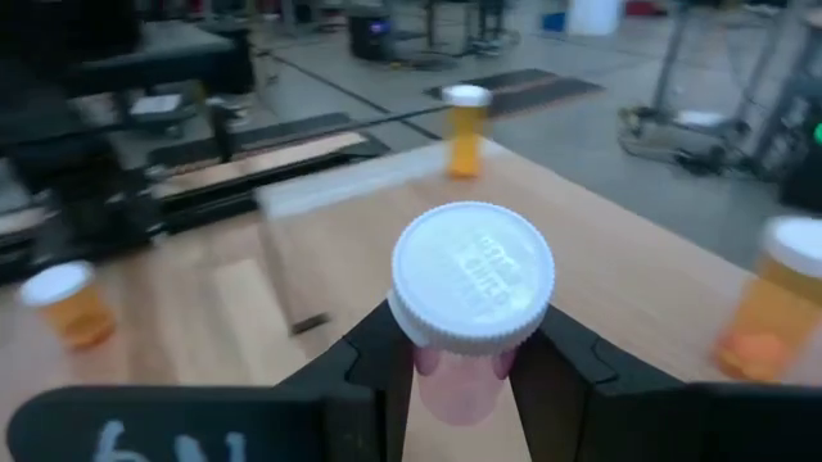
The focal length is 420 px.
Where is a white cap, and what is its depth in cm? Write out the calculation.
Pixel: (472, 261)
Edges: (392, 265), (552, 291)
Size in the image = √((552 − 392)² + (291 − 265)²) = 162 px
Real size ≈ 2.6 cm
Depth = focal length × real size / size in the image = 420 × 2.6 / 162 = 6.7 cm
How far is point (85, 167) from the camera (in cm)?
42.6
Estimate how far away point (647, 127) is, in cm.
283.6
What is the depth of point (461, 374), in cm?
7.8
